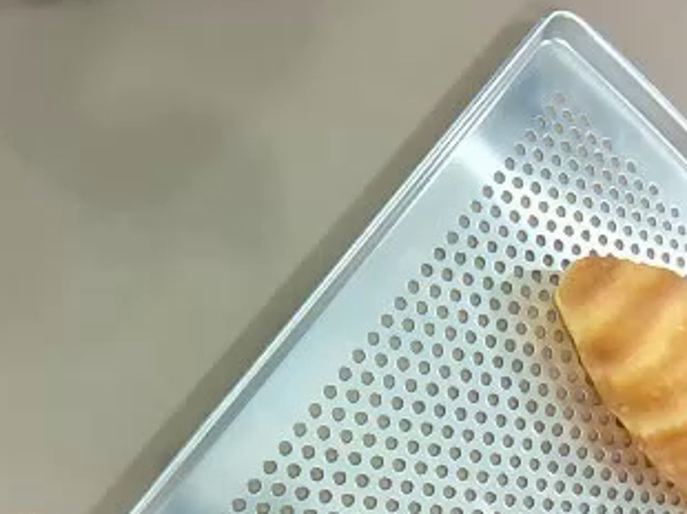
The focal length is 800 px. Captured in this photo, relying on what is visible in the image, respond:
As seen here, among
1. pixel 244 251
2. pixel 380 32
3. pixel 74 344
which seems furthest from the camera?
pixel 380 32

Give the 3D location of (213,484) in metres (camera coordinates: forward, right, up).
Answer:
(0.253, -0.042, -0.074)

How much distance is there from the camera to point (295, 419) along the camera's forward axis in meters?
0.26

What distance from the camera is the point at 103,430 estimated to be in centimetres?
24.9

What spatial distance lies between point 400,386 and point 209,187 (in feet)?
0.31

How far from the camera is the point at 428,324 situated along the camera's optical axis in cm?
28.3

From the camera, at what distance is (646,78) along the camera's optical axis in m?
0.33

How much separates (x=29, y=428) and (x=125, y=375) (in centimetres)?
3.7

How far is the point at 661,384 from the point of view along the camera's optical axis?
0.26m

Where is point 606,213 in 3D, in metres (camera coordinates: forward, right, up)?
(0.311, 0.106, 0.018)

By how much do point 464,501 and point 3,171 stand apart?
0.20 metres

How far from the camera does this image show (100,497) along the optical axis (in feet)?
0.80

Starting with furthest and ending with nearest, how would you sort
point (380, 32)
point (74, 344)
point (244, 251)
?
1. point (380, 32)
2. point (244, 251)
3. point (74, 344)

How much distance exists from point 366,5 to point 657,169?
5.48 inches

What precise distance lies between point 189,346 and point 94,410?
3.8 centimetres

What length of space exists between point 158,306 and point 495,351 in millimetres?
121

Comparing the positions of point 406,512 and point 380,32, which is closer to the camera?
point 406,512

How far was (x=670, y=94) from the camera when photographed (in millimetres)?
335

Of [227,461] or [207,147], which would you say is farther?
[207,147]

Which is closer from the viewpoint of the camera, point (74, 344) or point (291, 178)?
point (74, 344)

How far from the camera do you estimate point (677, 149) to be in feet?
1.08

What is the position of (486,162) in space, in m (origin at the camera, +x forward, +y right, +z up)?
(0.301, 0.054, 0.036)

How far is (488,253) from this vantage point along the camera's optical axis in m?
0.29
